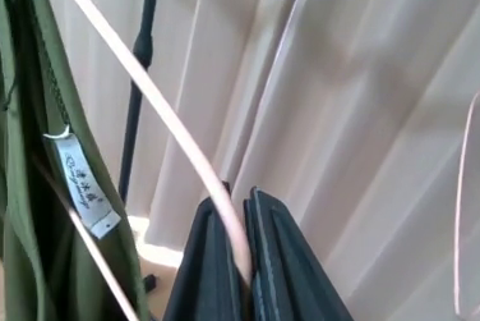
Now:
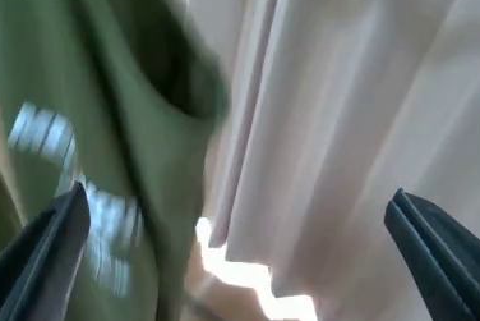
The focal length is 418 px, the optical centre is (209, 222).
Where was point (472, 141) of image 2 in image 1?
[441, 207]
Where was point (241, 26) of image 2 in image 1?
[239, 75]
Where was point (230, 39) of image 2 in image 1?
[227, 85]
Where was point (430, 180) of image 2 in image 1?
[401, 239]
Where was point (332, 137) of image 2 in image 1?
[313, 187]
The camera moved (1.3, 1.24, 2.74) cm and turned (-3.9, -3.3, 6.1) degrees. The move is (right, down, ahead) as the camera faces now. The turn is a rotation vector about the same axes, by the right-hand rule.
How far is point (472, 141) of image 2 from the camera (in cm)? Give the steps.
Match in image 1: (441, 207)
Lens distortion: small
Without the rotation = (441, 207) rotated by (3.9, 3.3, -6.1) degrees = (471, 150)
Disparity in y = 150 − 141 = 9 px, too small to triangulate
Estimated depth ≈ 70.4 cm
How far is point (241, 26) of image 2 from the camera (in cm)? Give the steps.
Match in image 1: (239, 75)
Lens distortion: small
Without the rotation = (239, 75) rotated by (3.9, 3.3, -6.1) degrees = (247, 38)
Disparity in y = 38 − 26 = 12 px
Pixels from centre = 38 − 222 = -184 px
Depth = (focal length × move down − pixels from centre × move ahead) / disparity = (418 × 1.24 − (-184) × 2.74) / 12 = (518.32 − (-504.16)) / 12 = 1022.48 / 12 = 85.2 cm
